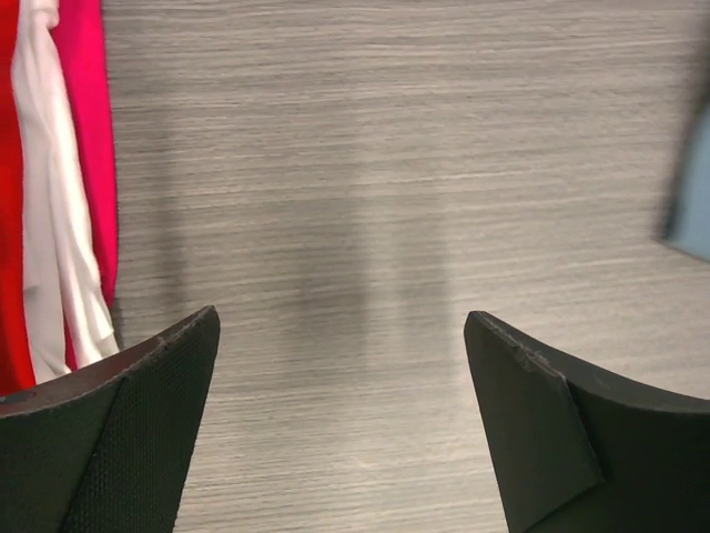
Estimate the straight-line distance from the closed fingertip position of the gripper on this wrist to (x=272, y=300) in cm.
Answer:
8.1

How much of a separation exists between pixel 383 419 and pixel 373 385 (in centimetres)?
1.8

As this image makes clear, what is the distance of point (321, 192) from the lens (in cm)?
22.4

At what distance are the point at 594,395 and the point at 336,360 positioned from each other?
15.6cm

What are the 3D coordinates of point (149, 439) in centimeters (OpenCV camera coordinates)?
(-4.6, 3.7, 9.5)

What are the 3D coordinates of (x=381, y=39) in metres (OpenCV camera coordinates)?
(0.013, -0.121, 0.228)

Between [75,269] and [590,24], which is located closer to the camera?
[75,269]

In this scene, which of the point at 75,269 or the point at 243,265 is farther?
the point at 243,265

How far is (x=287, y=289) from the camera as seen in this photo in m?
0.221

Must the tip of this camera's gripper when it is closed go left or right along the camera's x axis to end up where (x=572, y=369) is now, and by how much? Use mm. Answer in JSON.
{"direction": "right", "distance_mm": 50}

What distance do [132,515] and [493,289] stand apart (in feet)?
0.613

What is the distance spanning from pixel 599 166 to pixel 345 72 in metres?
0.145

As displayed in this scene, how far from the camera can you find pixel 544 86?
0.233 m

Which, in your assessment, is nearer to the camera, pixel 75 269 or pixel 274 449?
pixel 75 269

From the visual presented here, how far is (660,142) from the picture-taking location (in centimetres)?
23.6

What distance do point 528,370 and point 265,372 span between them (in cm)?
14.9

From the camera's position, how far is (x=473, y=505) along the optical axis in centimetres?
22.3

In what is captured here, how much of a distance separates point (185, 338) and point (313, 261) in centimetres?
10.8

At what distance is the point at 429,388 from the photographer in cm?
22.4

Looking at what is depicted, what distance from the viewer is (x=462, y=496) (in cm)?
22.3

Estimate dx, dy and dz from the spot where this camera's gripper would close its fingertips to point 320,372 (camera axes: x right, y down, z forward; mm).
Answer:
(-15, 34, 71)

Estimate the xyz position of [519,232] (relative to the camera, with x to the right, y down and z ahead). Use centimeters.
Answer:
(8.6, -1.9, 23.0)

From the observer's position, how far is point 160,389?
0.331ft

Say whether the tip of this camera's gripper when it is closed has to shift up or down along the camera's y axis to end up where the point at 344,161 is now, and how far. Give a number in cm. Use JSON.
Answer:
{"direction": "up", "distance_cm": 7.4}

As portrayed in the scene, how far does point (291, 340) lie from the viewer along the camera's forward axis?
0.722 ft
